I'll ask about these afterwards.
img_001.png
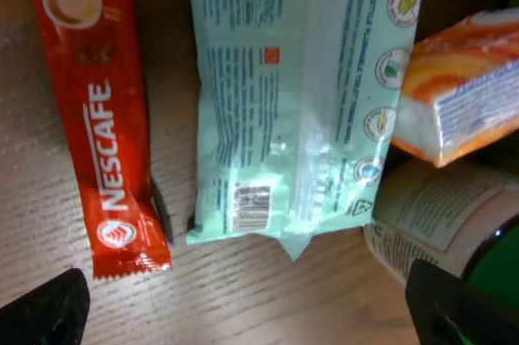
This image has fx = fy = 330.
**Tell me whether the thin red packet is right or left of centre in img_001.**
left

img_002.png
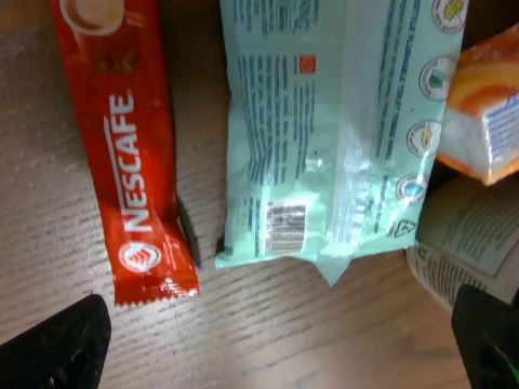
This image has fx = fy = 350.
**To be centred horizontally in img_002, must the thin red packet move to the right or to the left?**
right

